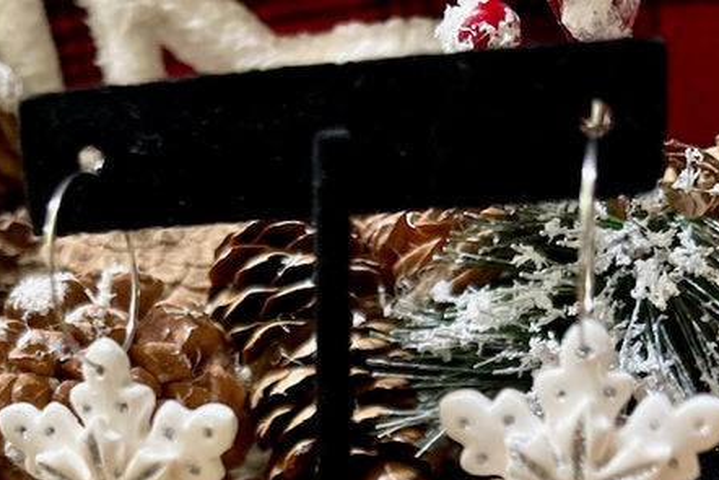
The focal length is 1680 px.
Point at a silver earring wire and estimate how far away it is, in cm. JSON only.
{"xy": [588, 204], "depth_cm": 15.4}
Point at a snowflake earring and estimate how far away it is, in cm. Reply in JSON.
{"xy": [578, 462], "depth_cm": 15.3}
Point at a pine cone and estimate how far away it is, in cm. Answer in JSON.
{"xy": [290, 394], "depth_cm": 19.2}
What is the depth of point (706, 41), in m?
0.27
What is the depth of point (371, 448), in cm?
19.2
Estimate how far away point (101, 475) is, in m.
0.16
